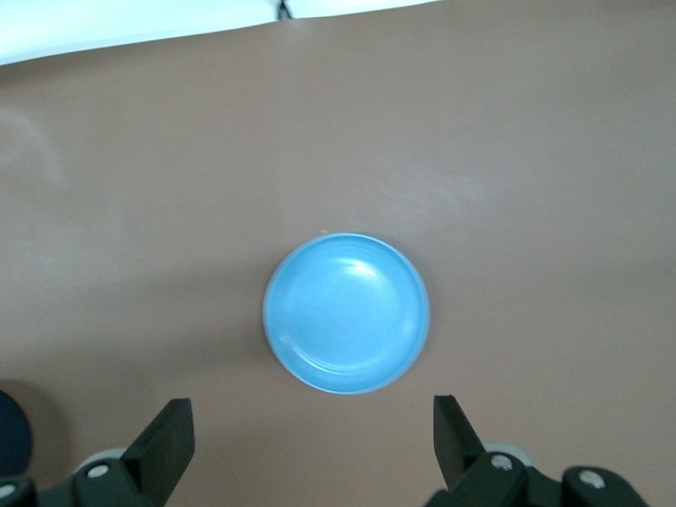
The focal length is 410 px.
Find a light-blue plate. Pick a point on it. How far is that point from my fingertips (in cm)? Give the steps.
Where the fingertips would meet: at (313, 403), depth ≈ 16.4 cm
Light-blue plate: at (345, 308), depth ≈ 51.3 cm
Ahead = object depth - fingertip depth = 51.3 - 16.4 = 34.9 cm
Right of the fingertips ≈ 1.7 cm
Down from the fingertips ≈ 0.8 cm
Distance = √(ahead² + right² + down²) = √(34.9² + 1.7² + 0.8²) = 35.0 cm
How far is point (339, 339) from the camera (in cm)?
51.3
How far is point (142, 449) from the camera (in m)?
0.12
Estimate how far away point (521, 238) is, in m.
0.51
